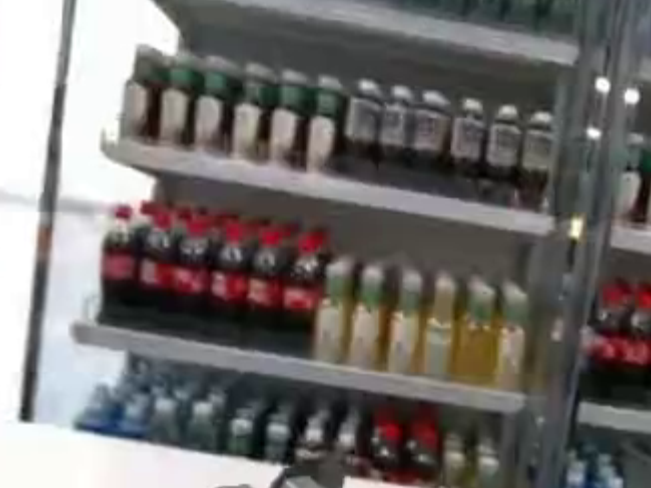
Prompt: Looking at this photo, what's the depth of the surface at <639, 329>? Use feet. Spell it out.
Response: Four feet

Prompt: Looking at this photo, what's the depth of the surface at <125, 437>? Use feet. Spell it out.
Response: Four feet

Prompt: Looking at this photo, what's the depth of the surface at <235, 389>? Use feet. Spell it out.
Response: Five feet

